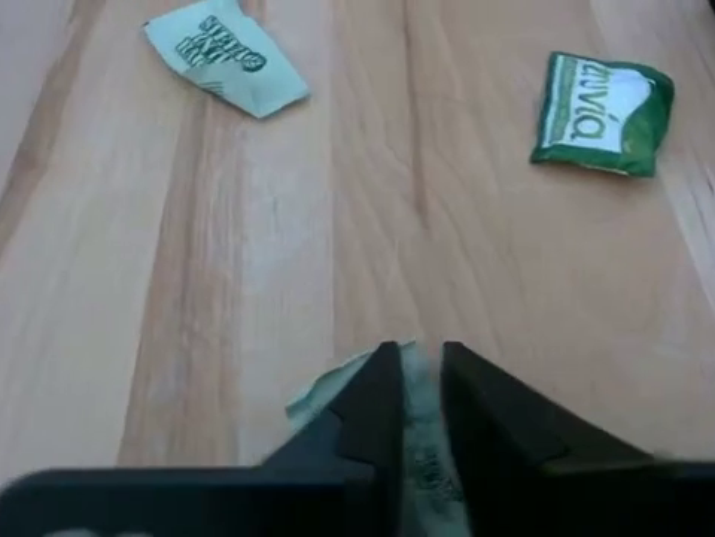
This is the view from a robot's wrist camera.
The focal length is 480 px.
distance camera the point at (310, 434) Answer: About 6.5 cm from the camera.
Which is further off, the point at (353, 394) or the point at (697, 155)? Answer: The point at (697, 155) is further.
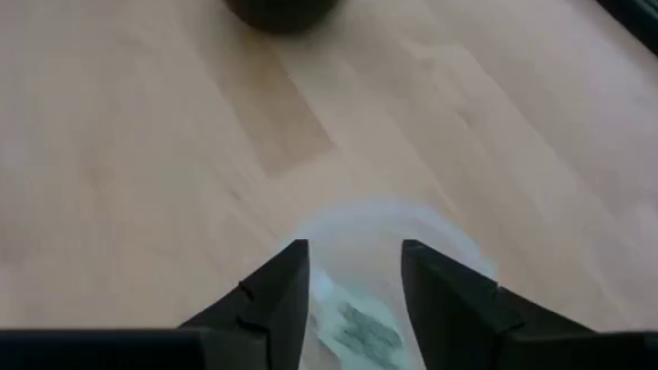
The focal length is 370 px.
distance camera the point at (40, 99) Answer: About 22.2 cm from the camera.
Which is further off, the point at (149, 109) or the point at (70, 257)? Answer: The point at (149, 109) is further.
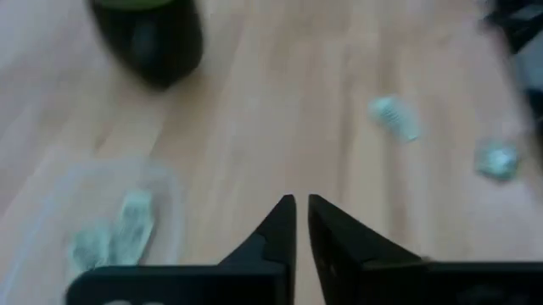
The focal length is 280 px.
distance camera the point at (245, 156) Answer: About 28.6 cm from the camera.
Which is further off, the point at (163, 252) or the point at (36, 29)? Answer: The point at (36, 29) is further.
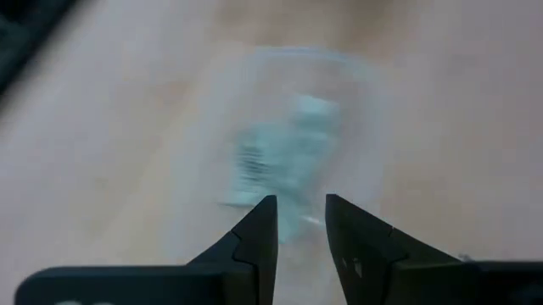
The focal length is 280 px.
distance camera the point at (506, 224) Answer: About 15.4 cm from the camera.
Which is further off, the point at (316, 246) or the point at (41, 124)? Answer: The point at (41, 124) is further.
